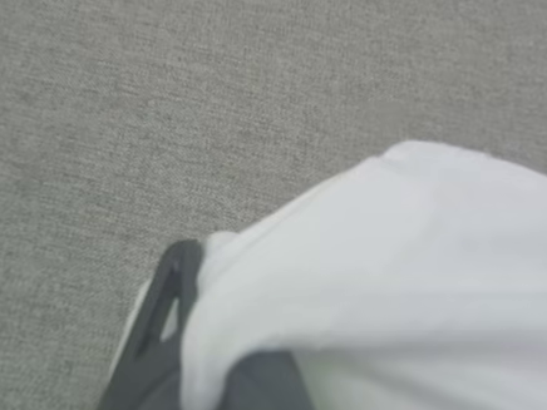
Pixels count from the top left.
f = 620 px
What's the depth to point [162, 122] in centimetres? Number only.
18
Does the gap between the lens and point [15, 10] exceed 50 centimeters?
No.
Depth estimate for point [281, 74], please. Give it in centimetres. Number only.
21
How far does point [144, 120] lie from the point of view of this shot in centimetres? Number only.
18
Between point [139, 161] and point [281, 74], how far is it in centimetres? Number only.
6
